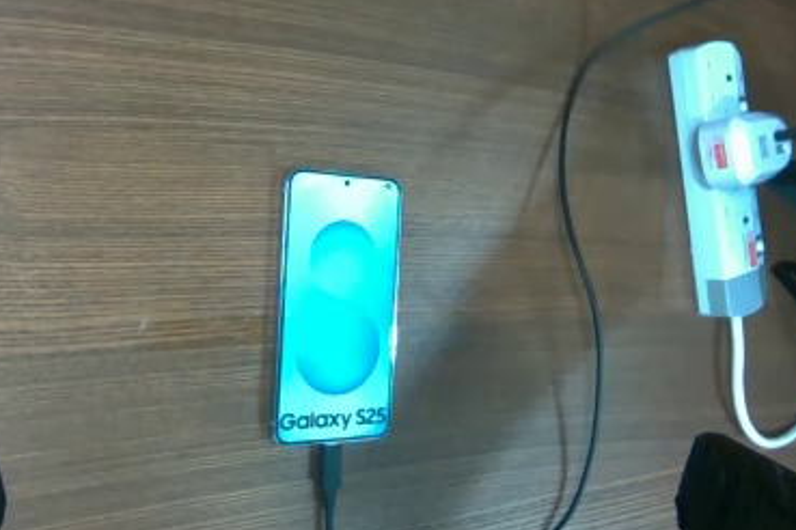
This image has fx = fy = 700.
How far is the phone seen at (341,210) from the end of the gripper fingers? 29.1 centimeters in a straight line.
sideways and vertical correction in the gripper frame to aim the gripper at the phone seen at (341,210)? Move 0.3 centimeters left and 9.0 centimeters down.
